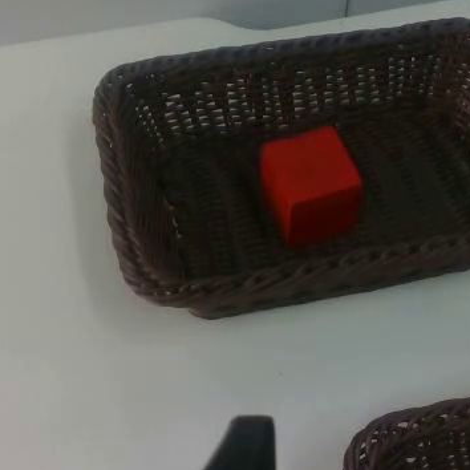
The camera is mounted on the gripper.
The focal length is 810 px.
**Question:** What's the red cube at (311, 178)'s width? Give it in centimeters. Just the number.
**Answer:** 6.0

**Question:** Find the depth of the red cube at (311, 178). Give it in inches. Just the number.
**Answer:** 19.4

